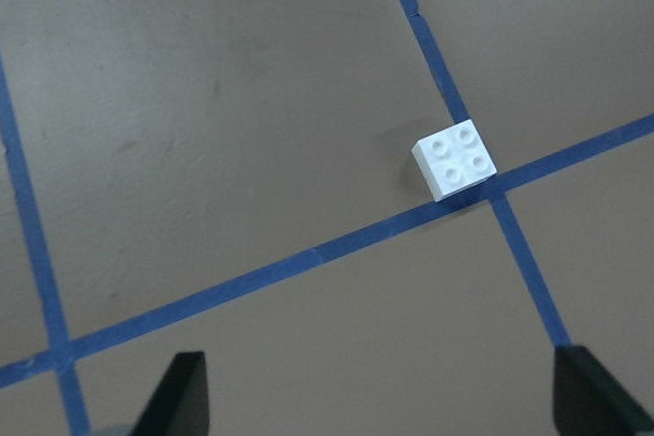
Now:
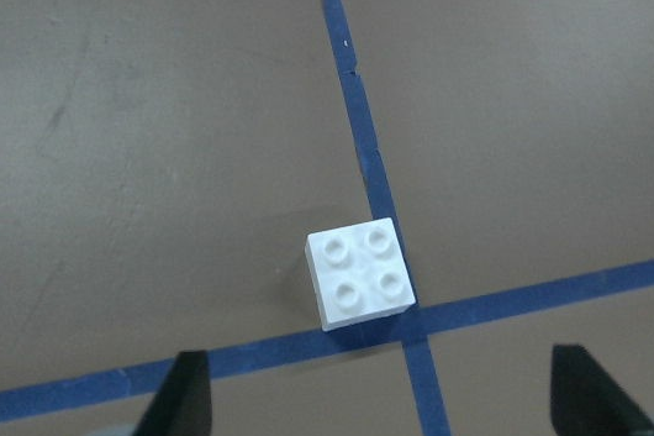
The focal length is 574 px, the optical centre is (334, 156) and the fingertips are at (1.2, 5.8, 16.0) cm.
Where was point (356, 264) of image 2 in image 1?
[454, 154]
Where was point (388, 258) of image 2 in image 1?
[474, 146]
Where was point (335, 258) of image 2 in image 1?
[439, 153]
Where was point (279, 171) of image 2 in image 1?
[381, 99]
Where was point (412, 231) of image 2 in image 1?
[483, 124]
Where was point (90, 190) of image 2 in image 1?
[255, 137]
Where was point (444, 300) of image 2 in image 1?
[513, 167]
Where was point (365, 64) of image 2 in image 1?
[425, 6]
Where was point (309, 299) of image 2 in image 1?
[421, 183]
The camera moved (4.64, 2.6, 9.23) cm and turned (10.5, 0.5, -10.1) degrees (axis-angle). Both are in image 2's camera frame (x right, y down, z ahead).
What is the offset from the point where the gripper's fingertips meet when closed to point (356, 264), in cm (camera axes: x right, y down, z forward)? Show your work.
Same point in image 1: (454, 154)
Lens distortion: small
Corrected for the turn = (454, 154) rotated by (-10.5, -0.5, 10.1) degrees = (440, 281)
Shift in x = 440 - 356 = 84 px
Pixels from centre = 440 - 334 = 106 px
Depth = (focal length * move right - pixels from centre * move ahead) / shift = (574 * 4.64 - 106 * 9.23) / 84 = (2663.36 - 978.38) / 84 = 1684.98 / 84 = 20.1 cm
Right of the camera = (x - centre x) * depth / focal length = (356 - 334) * 20.1 / 574 = 0.8 cm
Down from the camera = (y - centre y) * depth / focal length = (264 - 156) * 20.1 / 574 = 3.8 cm
Offset = (right, down, depth) - fingertips = (0.8, 3.8, 20.1) - (1.2, 5.8, 16.0) = (-0.4, -2.0, 4.1) cm
Between the fingers? no
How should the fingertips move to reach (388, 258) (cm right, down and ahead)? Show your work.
Same point in image 1: (474, 146)
Lens distortion: small
Corrected for the turn = (474, 146) rotated by (-10.5, -0.5, 10.1) degrees = (461, 276)
Shift in x = 461 - 388 = 73 px
Pixels from centre = 461 - 334 = 127 px
Depth = (focal length * move right - pixels from centre * move ahead) / shift = (574 * 4.64 - 127 * 9.23) / 73 = (2663.36 - 1172.21) / 73 = 1491.15 / 73 = 20.4 cm
Right of the camera = (x - centre x) * depth / focal length = (388 - 334) * 20.4 / 574 = 1.9 cm
Down from the camera = (y - centre y) * depth / focal length = (258 - 156) * 20.4 / 574 = 3.6 cm
Offset = (right, down, depth) - fingertips = (1.9, 3.6, 20.4) - (1.2, 5.8, 16.0) = (0.7, -2.2, 4.4) cm
Between the fingers? no
